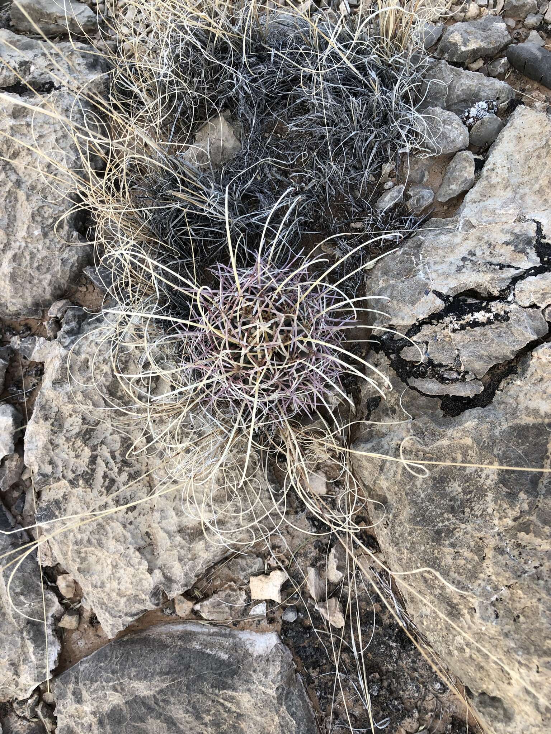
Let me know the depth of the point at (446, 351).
36.6 centimeters.

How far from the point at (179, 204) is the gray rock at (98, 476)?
20.2 centimeters.

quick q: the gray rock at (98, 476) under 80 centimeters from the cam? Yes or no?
Yes.

